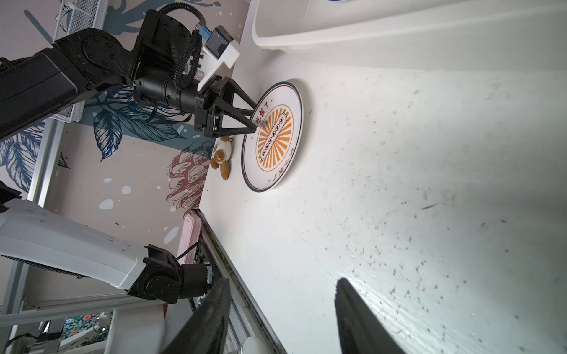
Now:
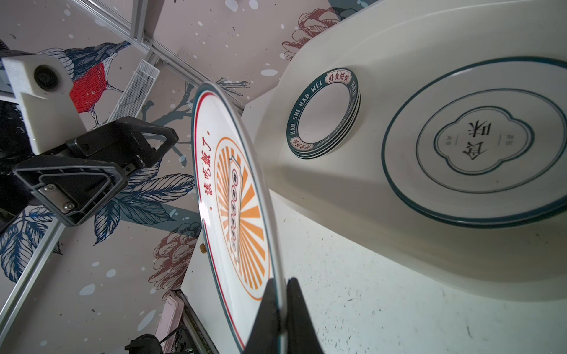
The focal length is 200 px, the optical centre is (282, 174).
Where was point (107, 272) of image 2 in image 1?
[122, 188]
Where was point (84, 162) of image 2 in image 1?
moved
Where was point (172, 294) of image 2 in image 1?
[192, 213]
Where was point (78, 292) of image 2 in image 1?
[98, 206]
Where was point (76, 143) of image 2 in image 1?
moved
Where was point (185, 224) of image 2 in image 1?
[197, 143]
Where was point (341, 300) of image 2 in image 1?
[411, 207]
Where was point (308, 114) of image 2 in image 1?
out of view
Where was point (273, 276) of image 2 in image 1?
moved
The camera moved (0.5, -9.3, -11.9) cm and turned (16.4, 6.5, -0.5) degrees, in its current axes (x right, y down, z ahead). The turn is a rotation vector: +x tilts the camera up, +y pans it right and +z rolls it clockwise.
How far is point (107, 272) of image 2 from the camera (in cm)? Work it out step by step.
Same point in image 1: (122, 188)
Lens distortion: small
Without the rotation = (122, 188) rotated by (-16.4, -6.5, 0.5) degrees = (67, 252)
Shift in x = 67 - 107 = -40 px
Pixels from centre = 67 - 282 = -215 px
Depth = (focal length · move right - pixels from centre · move ahead) / shift = (200 · 0.5 - (-215) · (-11.9)) / (-40) = (100 - 2558.5) / (-40) = -2458.5 / (-40) = 61.5 cm
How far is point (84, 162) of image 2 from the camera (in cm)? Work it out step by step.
Same point in image 1: it moved, so can't triangulate
Depth ≈ 17.7 cm
